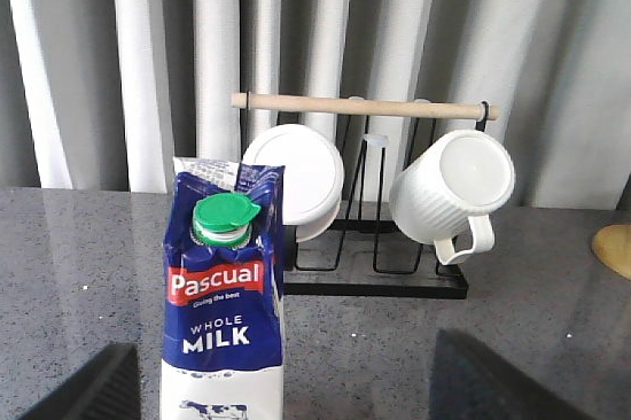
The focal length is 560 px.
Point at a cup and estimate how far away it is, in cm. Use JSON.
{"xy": [449, 192], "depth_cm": 45.6}
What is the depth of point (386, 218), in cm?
67.6
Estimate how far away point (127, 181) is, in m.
0.729
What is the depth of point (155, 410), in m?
0.415
